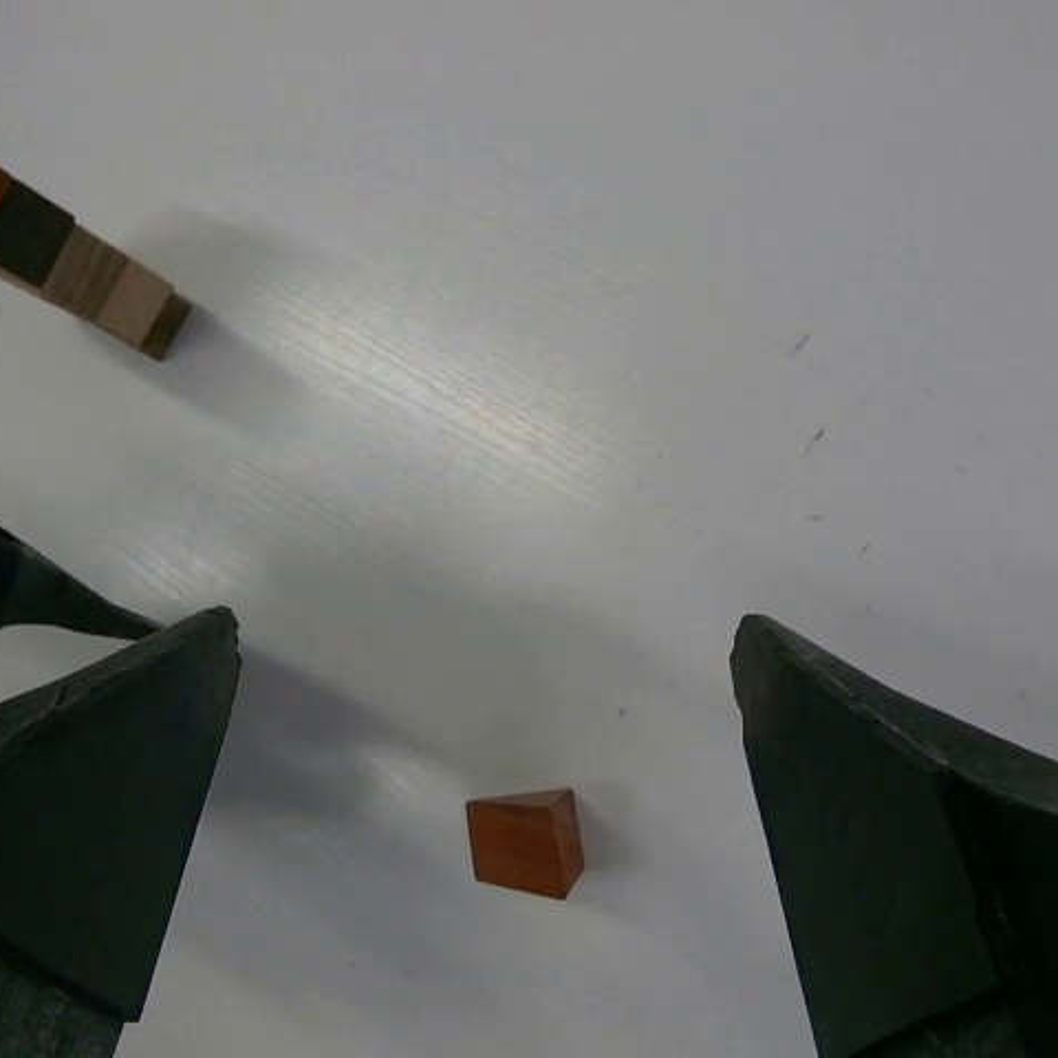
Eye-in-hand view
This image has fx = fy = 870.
To fit around the reddish-brown block located at (527,849), the fingers should spread 3.1 centimetres.
Along the camera's viewing axis, the dark brown block located at (23,241) is 30.1 centimetres out.
